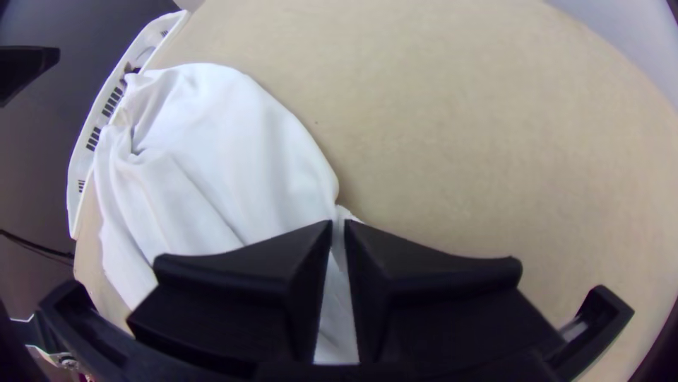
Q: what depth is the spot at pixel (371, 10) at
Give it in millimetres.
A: 202 mm
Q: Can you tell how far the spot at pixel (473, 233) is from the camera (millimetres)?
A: 119 mm
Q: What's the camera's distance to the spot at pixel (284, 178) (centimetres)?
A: 12.8 cm
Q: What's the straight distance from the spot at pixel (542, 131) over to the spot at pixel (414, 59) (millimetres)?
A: 111 mm
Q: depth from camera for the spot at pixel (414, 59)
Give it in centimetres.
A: 16.9 cm
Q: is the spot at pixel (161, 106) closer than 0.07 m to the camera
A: no
